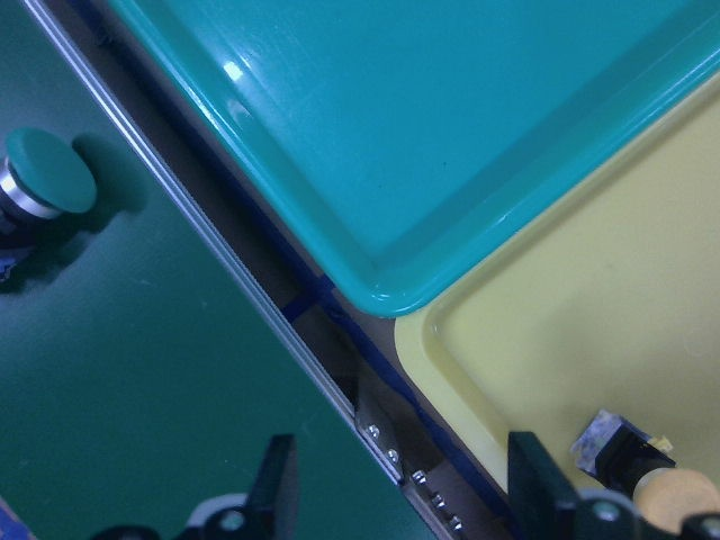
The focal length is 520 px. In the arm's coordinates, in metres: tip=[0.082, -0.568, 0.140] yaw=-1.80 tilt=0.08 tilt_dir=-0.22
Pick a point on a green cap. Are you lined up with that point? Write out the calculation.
Green cap: pixel (53, 174)
Spot straight below the gripper: (384, 362)
Error right in the image ≈ -0.136 m
Error up in the image ≈ 0.098 m
Image right, in the arm's axes = (cos(yaw), sin(yaw)) = (cos(-1.80), sin(-1.80)) = (-0.227, -0.974)
Image up, in the arm's axes = (-sin(yaw), cos(yaw)) = (0.974, -0.227)
Move = error right · image right + error up · image up = -0.136 · (-0.227, -0.974) + 0.098 · (0.974, -0.227) = (0.126, 0.110) m
Goal = tip + move = (0.082, -0.568) + (0.126, 0.110) = (0.208, -0.458) m
Distance to move = √(0.126² + 0.110²) = 0.167 m
Lined up (within 0.02 m)? 0.167 ≥ 0.02, so no
